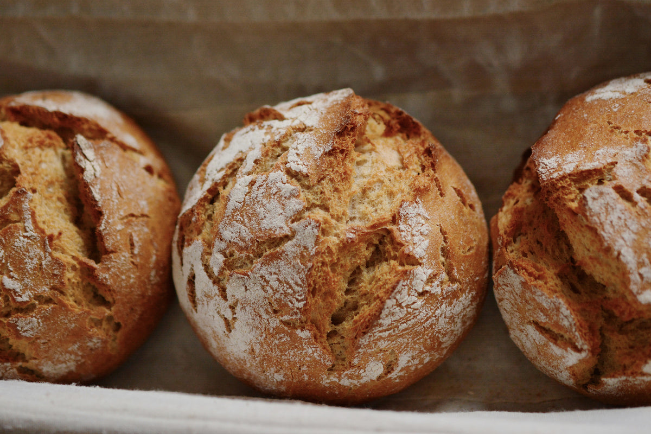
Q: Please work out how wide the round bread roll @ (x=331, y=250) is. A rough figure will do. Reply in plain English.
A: The round bread roll @ (x=331, y=250) has a width of 0.11 meters.
